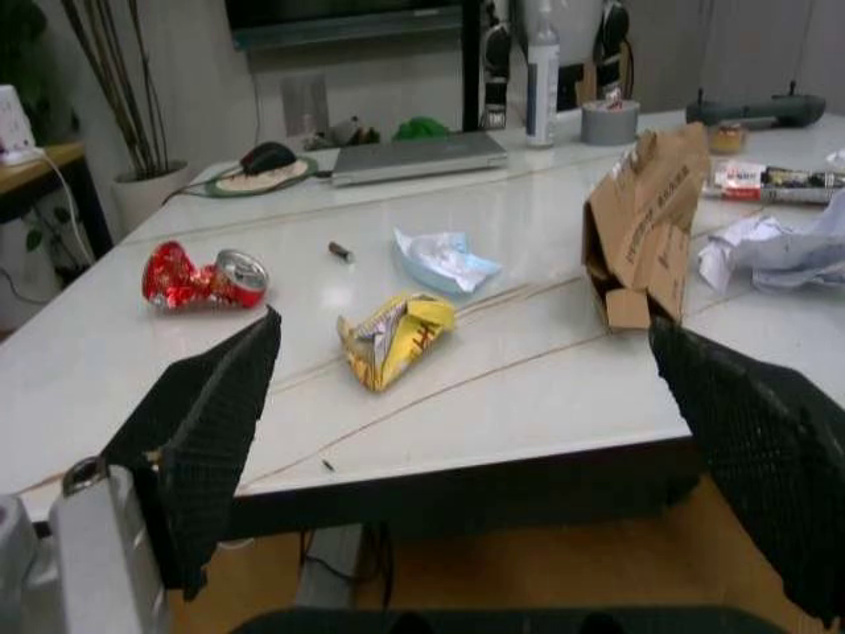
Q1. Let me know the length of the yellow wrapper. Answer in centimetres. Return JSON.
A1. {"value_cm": 9.6}

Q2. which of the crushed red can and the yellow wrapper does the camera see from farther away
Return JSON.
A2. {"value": "crushed red can"}

